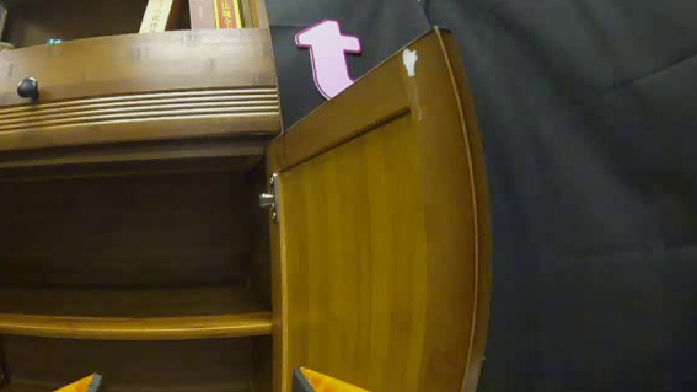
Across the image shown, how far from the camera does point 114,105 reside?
36.7cm

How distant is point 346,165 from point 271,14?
96.7 cm

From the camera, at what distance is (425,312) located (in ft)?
0.669

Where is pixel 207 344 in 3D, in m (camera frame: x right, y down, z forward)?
(-0.283, 0.373, 0.765)

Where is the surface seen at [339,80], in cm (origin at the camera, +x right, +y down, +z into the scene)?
(-0.6, -35.8, 106.3)

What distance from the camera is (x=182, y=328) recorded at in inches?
15.28

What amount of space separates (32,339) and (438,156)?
920mm

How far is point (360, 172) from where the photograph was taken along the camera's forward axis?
270 millimetres

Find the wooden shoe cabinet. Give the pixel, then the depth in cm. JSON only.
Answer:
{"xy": [82, 98], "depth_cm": 35.5}

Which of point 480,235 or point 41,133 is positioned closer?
point 480,235

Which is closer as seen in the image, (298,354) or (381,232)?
(381,232)

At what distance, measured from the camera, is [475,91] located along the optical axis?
1144mm

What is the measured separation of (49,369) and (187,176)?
0.611 metres

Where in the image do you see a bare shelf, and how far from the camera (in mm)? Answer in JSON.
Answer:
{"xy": [82, 316], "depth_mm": 402}

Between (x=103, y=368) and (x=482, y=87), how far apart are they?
4.283 feet

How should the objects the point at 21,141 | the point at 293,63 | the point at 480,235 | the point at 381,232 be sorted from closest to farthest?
the point at 480,235 < the point at 381,232 < the point at 21,141 < the point at 293,63

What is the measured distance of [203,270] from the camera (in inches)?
30.20

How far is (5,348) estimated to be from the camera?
1.890 ft

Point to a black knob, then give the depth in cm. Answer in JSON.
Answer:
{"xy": [26, 87], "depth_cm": 31.1}

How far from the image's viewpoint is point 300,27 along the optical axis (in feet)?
3.480
